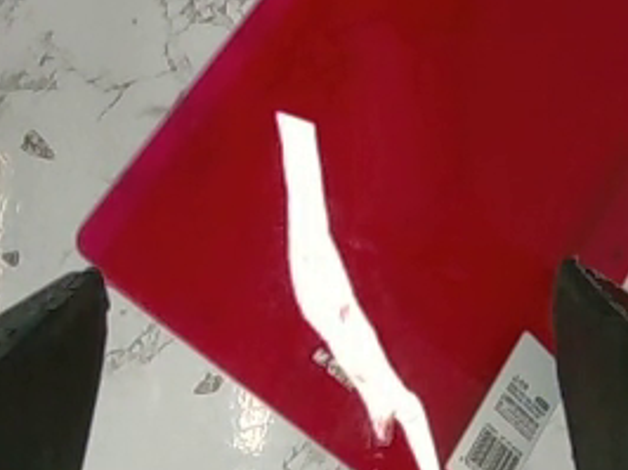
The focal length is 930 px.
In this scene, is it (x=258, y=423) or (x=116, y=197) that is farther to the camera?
(x=258, y=423)

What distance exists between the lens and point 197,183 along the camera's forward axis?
307 mm

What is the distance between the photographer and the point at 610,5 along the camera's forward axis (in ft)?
1.377

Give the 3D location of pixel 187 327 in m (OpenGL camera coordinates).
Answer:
(-0.042, -0.030, -0.315)

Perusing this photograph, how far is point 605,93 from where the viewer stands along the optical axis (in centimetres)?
42.6

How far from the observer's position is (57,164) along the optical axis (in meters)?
0.277

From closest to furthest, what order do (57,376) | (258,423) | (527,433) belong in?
(57,376) → (258,423) → (527,433)

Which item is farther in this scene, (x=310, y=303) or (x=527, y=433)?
(x=527, y=433)

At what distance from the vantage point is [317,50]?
326 millimetres

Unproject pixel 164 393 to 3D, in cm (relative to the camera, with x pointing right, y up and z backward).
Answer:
(-5.0, -5.2, -31.5)

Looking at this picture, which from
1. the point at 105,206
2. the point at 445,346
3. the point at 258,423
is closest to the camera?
the point at 105,206

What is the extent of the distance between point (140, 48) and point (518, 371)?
22.6cm

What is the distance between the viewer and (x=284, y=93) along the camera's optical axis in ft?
1.051

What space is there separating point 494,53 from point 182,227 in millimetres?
157

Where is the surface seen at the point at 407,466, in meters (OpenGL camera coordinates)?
(0.039, -0.095, -0.389)

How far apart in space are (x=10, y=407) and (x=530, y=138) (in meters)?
0.325

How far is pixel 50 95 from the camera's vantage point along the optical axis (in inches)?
10.70

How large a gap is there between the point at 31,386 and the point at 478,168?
0.291 m

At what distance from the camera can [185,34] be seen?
29.5 centimetres

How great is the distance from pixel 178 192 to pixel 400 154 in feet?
0.317

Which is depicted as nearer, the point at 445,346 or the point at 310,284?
the point at 310,284

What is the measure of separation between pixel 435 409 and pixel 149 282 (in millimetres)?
148

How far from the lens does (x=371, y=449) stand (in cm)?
37.6
